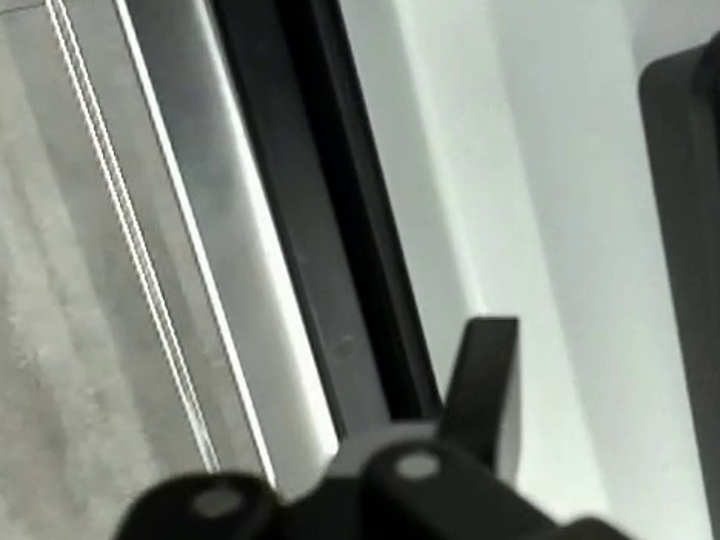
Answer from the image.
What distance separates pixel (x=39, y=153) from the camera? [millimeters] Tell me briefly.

Depth: 1082 millimetres.

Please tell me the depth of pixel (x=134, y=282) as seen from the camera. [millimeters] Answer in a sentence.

That's 1132 millimetres.

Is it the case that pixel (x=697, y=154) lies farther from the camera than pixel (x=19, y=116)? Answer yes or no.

no

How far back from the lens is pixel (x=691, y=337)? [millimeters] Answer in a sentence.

Its depth is about 228 millimetres.

